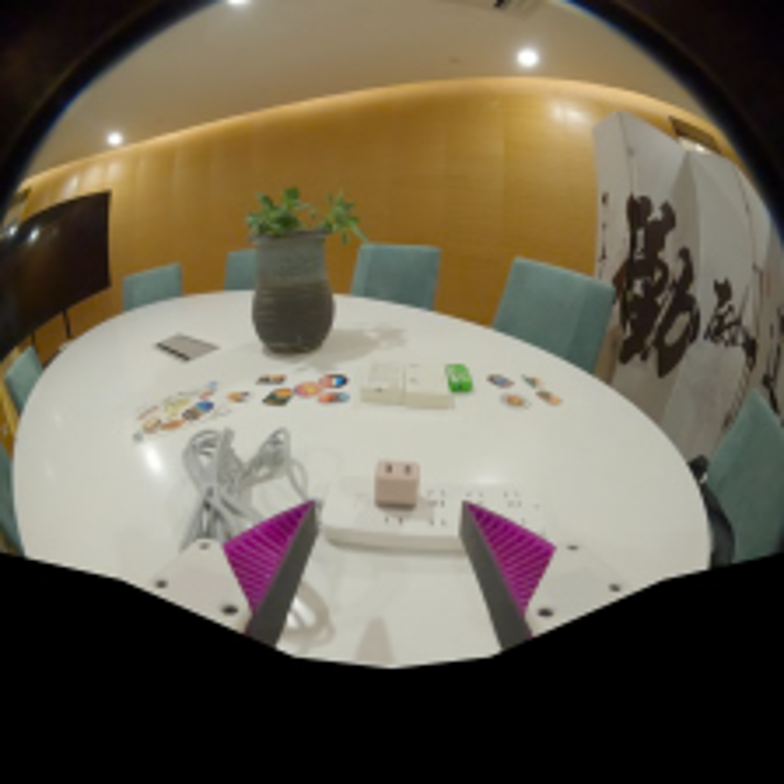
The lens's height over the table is 271 millimetres.
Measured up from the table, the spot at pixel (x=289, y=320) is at 93 millimetres.
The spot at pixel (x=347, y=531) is 25 millimetres above the table.
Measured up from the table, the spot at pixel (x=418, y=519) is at 29 millimetres.
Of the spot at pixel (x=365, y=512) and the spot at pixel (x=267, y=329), the spot at pixel (x=365, y=512) is lower.
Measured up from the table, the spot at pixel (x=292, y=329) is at 71 millimetres.
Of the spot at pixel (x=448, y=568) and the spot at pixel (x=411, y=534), the spot at pixel (x=411, y=534) is higher.
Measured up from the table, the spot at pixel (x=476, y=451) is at 0 millimetres.
